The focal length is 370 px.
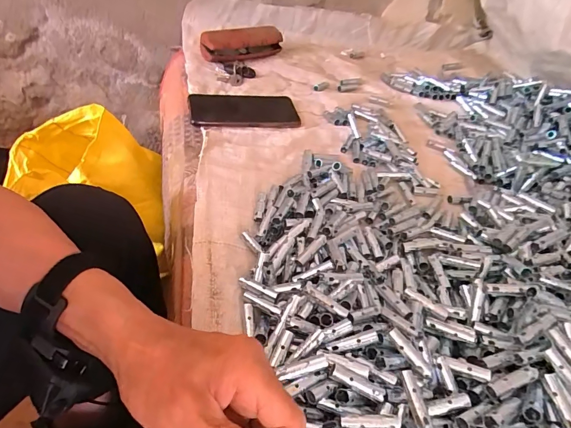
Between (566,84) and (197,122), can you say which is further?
(566,84)

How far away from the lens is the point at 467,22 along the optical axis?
2.847 ft

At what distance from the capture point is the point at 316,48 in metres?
0.773

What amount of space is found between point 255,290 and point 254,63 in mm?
495

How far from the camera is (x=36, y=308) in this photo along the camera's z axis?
236mm

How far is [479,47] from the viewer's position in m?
0.888

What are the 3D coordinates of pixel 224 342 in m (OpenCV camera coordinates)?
(-0.035, 0.074, 0.209)

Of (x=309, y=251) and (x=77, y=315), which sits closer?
(x=77, y=315)

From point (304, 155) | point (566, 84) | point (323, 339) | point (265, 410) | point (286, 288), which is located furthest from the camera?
point (566, 84)

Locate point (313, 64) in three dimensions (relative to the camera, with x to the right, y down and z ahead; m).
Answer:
(0.052, -0.290, 0.724)

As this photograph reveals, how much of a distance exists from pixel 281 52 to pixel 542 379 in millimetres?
649

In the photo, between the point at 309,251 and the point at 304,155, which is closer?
the point at 309,251

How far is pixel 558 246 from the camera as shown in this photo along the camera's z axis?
0.418 m

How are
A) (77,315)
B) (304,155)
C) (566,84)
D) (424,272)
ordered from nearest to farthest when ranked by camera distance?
(77,315) → (424,272) → (304,155) → (566,84)

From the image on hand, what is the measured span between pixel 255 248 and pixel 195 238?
63mm

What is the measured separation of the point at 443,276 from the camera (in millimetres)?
401

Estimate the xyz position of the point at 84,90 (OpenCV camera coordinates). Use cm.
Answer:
(-44.1, -27.2, 77.2)

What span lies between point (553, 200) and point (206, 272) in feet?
1.484

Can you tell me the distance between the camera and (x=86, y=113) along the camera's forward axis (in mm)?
577

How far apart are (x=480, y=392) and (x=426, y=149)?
1.273 feet

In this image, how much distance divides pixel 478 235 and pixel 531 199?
122 mm

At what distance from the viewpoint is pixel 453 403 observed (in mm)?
289

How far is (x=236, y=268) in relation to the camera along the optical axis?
36.1 centimetres
